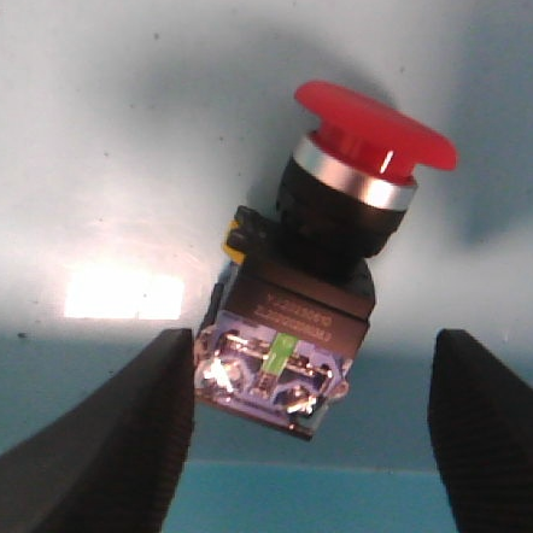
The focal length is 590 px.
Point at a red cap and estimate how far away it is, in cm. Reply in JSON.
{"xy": [362, 132], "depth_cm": 12.5}
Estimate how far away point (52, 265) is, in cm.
16.4
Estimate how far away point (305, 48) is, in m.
0.153
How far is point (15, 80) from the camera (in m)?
0.152
